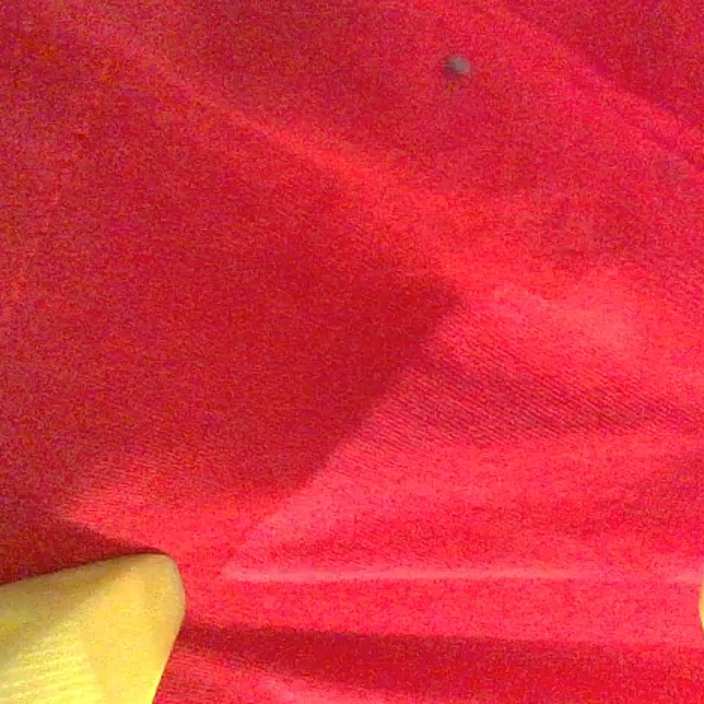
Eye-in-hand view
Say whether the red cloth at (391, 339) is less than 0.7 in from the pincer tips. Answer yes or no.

no

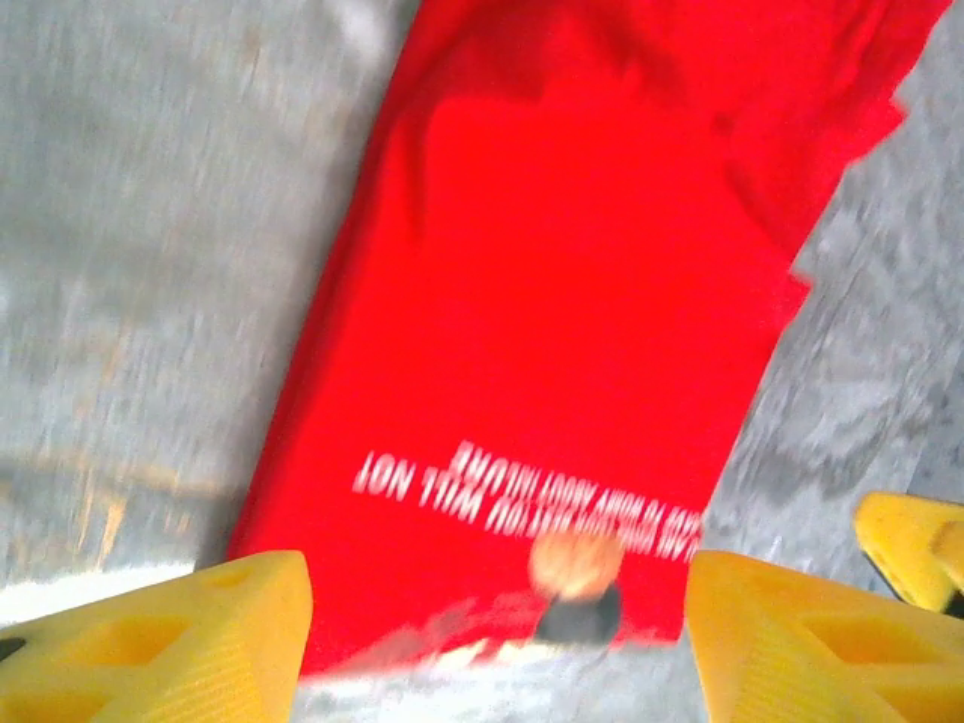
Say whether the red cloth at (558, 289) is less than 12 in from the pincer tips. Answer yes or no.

yes

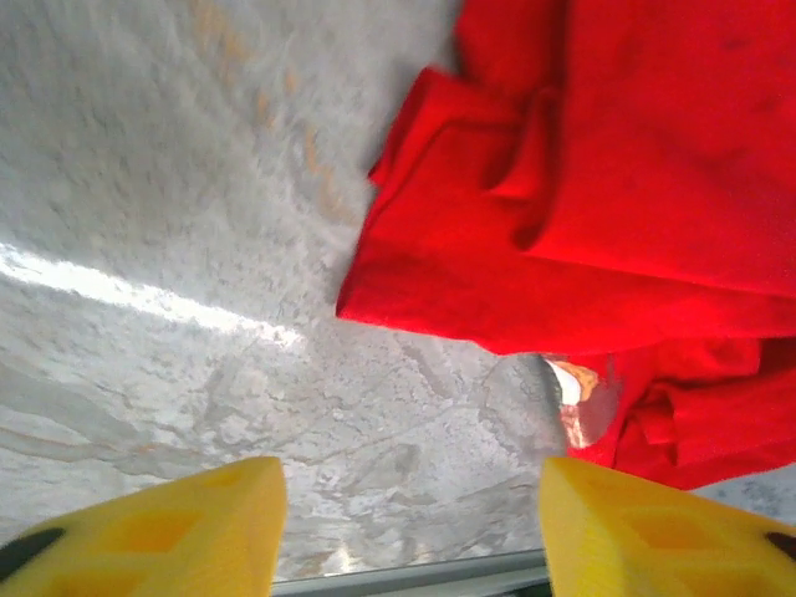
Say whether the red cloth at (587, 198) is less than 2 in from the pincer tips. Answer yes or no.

no

